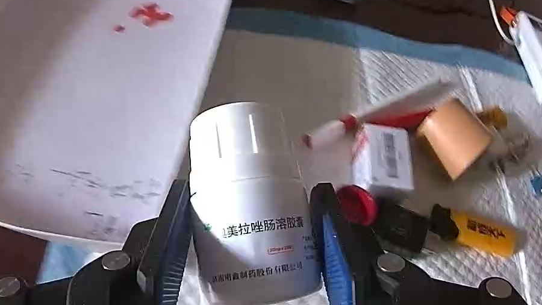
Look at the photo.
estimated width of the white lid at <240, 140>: 31mm
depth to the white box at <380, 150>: 238mm
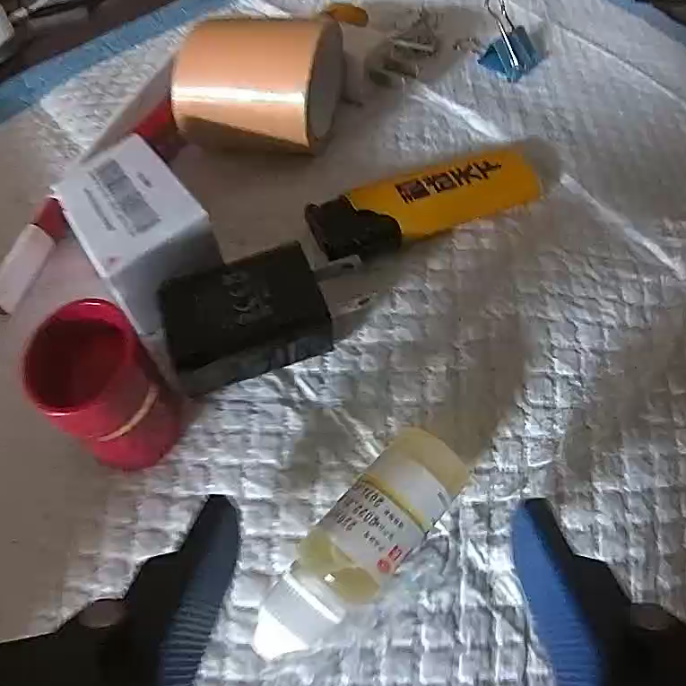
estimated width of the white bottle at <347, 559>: 21mm
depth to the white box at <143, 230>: 131mm
